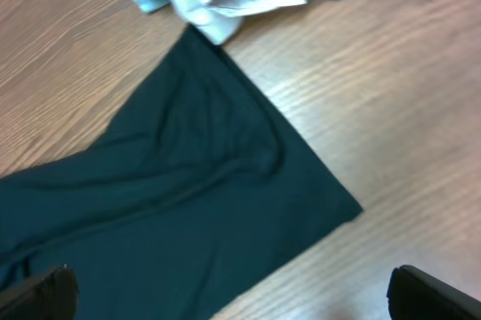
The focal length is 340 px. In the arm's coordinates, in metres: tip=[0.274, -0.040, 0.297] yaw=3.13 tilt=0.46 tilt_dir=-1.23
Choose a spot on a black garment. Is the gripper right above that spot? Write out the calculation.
Black garment: pixel (199, 196)
Spot straight below the gripper: (276, 191)
Offset right in the image ≈ -0.096 m
Offset up in the image ≈ -0.008 m
Image right, in the arm's axes = (cos(yaw), sin(yaw)) = (cos(3.13), sin(3.13)) = (-1.000, 0.012)
Image up, in the arm's axes = (-sin(yaw), cos(yaw)) = (-0.012, -1.000)
Move = offset right * image right + offset up * image up = -0.096 * (-1.000, 0.012) + (-0.008) * (-0.012, -1.000) = (0.096, 0.007) m
New position = tip + move = (0.274, -0.040) + (0.096, 0.007) = (0.370, -0.033) m
Length of the move = sqrt(0.096^2 + 0.007^2) = 0.096 m
Lined up (within 0.02 m)? 0.096 >= 0.02, so no
